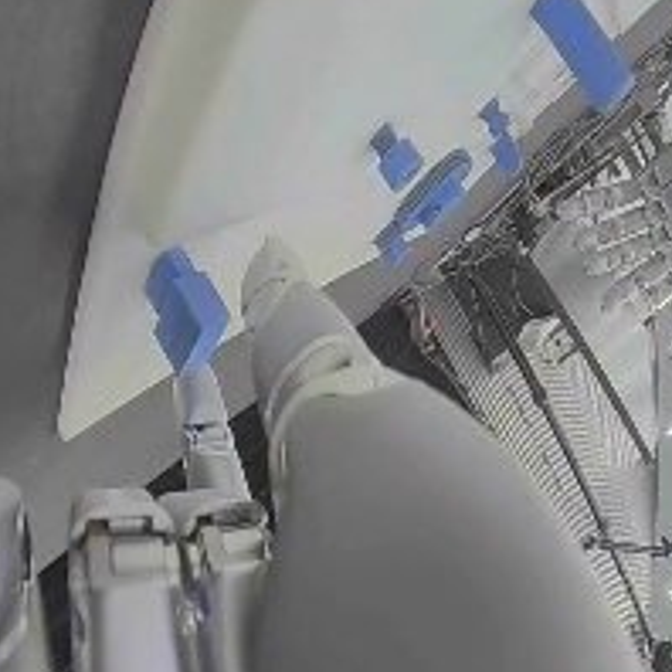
Question: How far is the spot at (534, 191) from where the picture was taken? (in metres)
Answer: 0.779 m

Question: Checking: how far is the spot at (222, 195) from my camera right now? (in metres)
Answer: 0.106 m

Question: What depth would a depth sensor at the camera report for the spot at (565, 361)? (in metres)
Answer: 1.792 m

Question: What's the range from the camera to the spot at (144, 79)? (in metres)
Answer: 0.082 m

Question: Out of the spot at (405, 52) and the spot at (449, 89), which one is the farther away?
Answer: the spot at (449, 89)

Question: what depth is the spot at (120, 324) at
(in metres)
Answer: 0.146 m

Question: how far between the spot at (144, 79) and the spot at (534, 191)
(in metres)
Answer: 0.817 m

